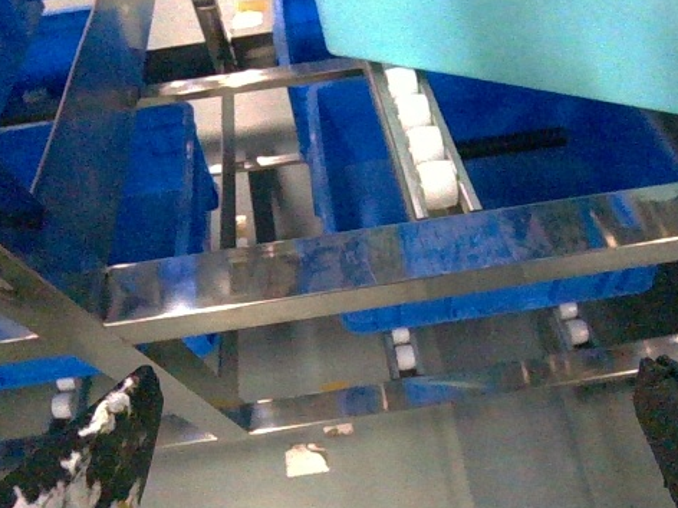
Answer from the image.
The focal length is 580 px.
Input: Locate any bin with one point. Answer 'missing' if you can't see it.
Output: <558, 10>
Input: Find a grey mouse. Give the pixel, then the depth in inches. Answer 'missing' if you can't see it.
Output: missing
